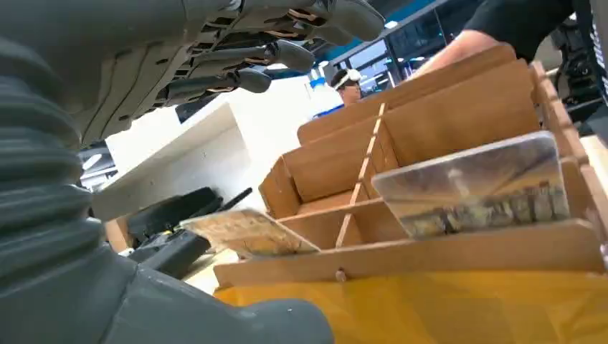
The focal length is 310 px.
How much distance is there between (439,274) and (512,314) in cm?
2.6

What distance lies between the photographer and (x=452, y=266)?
115 mm

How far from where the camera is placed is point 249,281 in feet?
0.577

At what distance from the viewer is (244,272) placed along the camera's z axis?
17.5 centimetres

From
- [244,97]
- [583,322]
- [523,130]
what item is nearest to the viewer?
[583,322]

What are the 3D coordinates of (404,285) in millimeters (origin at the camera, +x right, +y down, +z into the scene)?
(38, 44, 127)

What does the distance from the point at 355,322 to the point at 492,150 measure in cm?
9.8

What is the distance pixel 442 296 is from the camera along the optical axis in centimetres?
11.9

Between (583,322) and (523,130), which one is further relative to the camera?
(523,130)

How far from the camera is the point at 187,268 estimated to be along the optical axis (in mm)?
414

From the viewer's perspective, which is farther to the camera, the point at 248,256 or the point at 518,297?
the point at 248,256

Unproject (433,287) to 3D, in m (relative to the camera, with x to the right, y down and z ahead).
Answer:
(0.048, 0.043, 0.120)

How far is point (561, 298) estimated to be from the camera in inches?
3.88

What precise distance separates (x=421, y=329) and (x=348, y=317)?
0.107 feet

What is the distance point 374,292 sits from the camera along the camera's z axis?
0.442ft

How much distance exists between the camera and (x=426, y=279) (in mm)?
122

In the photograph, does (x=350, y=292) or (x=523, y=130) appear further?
(x=523, y=130)

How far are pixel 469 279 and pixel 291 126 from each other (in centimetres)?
44.4

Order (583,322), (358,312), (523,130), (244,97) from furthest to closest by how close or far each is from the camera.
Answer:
(244,97) → (523,130) → (358,312) → (583,322)

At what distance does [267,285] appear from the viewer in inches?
6.68

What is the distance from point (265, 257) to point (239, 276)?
2.6 cm

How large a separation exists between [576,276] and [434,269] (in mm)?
42

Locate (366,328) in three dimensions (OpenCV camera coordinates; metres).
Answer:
(0.025, 0.068, 0.139)
